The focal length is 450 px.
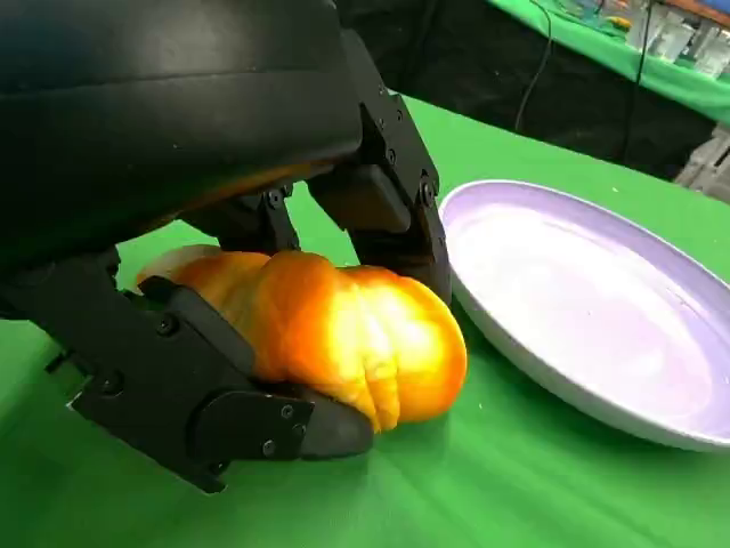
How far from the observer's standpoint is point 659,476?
0.561 feet

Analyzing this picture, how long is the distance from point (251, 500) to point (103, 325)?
3.03 inches

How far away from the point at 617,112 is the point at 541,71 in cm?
17.3

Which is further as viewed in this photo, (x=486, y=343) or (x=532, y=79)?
(x=532, y=79)

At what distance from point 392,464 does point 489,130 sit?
1.322ft

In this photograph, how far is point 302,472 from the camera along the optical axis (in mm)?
134

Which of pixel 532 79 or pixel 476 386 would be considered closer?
pixel 476 386

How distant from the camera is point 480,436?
0.533ft

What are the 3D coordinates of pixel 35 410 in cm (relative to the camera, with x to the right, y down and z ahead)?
(-9.5, 3.9, 12.6)

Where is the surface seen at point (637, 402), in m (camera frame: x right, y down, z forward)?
(0.116, 0.056, 0.195)

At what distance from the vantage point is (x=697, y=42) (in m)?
0.83

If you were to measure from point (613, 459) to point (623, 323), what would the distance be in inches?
3.78

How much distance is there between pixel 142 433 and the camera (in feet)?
0.25

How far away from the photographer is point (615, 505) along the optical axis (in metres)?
0.15

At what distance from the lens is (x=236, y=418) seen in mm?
84

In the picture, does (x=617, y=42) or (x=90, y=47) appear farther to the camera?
(x=617, y=42)

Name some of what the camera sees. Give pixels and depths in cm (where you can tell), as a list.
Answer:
- plate [593,309]: 24.7 cm
- bread roll [343,331]

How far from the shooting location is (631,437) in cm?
18.3
